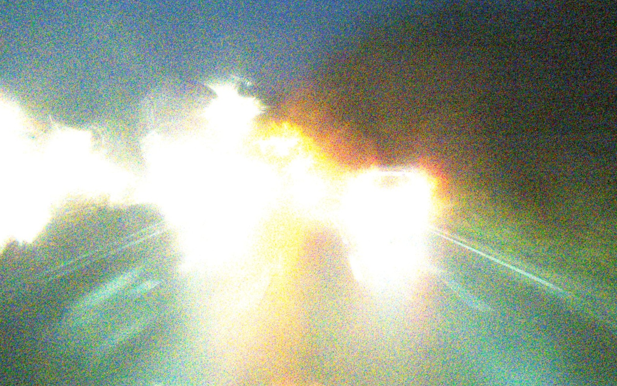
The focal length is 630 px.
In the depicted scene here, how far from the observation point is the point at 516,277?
34.6 ft

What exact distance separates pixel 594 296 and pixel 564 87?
12075 mm

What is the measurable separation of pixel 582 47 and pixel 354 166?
875cm

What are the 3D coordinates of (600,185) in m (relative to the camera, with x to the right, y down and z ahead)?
(9.31, -0.22, 19.89)

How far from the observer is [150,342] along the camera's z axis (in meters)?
6.34

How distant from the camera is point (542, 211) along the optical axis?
66.4ft

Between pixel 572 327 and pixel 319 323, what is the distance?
2.82m

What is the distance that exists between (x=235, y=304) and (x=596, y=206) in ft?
43.5

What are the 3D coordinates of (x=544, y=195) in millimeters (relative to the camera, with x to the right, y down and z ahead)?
(8513, 76, 22512)

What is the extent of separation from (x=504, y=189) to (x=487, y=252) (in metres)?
13.0

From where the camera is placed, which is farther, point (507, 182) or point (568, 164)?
point (507, 182)

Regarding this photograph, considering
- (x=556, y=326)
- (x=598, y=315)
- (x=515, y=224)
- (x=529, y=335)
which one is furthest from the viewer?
(x=515, y=224)

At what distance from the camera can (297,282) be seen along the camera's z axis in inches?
387

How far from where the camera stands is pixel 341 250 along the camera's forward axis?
53.0 feet

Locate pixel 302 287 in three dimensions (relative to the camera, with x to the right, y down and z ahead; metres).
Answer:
(-0.08, 1.34, 9.53)

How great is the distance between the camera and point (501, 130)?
33.6 m

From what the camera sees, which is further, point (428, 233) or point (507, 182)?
point (507, 182)

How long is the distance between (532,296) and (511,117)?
2595 cm

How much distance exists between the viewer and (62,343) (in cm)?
633

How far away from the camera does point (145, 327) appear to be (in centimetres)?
708

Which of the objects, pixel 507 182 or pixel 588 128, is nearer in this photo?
pixel 588 128

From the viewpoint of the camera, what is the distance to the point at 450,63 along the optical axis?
3729 centimetres

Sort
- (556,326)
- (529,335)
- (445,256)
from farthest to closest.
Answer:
(445,256)
(556,326)
(529,335)
